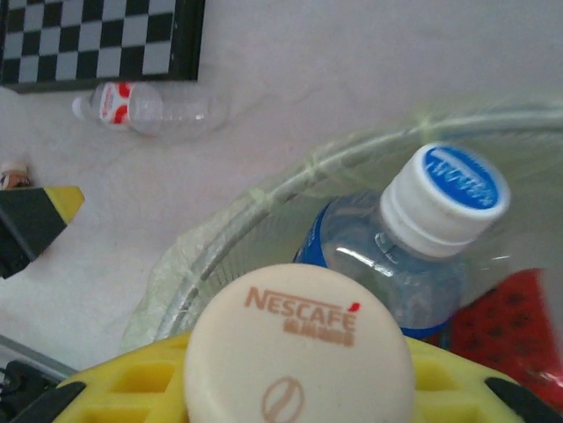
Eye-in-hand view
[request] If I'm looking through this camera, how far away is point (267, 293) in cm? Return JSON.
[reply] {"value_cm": 6.6}
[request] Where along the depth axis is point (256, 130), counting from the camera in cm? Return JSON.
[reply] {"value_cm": 43.8}
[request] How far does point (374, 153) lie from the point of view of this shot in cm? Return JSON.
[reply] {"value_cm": 11.6}
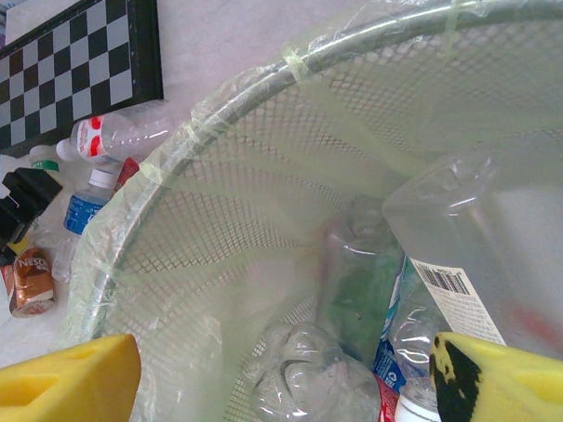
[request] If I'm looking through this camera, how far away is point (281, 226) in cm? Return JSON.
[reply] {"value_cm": 20.2}
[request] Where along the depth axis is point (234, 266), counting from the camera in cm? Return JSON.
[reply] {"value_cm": 18.9}
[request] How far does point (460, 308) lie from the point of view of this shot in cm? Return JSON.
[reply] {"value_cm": 15.6}
